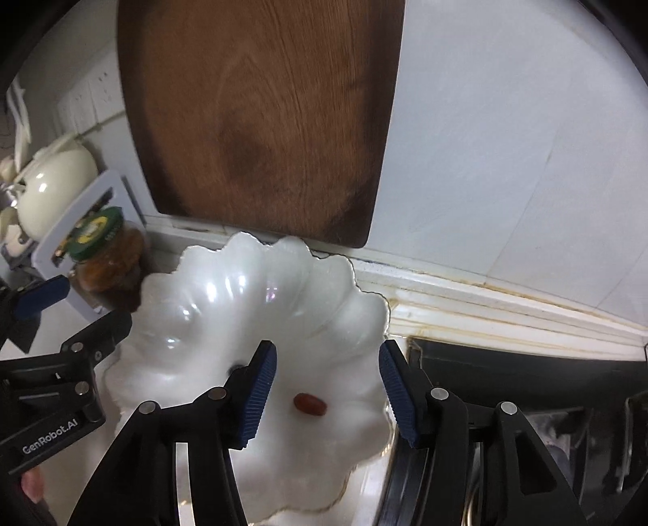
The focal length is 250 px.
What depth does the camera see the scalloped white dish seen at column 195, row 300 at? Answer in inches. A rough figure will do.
10 inches
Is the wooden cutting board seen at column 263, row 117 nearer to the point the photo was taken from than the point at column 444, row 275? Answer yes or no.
yes
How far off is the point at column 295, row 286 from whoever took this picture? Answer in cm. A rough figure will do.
28 centimeters
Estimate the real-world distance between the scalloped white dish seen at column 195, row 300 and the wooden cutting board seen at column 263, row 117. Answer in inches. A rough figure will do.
8 inches
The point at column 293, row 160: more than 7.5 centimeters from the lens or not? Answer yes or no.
yes
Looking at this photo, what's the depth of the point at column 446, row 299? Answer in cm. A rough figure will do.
28 centimeters
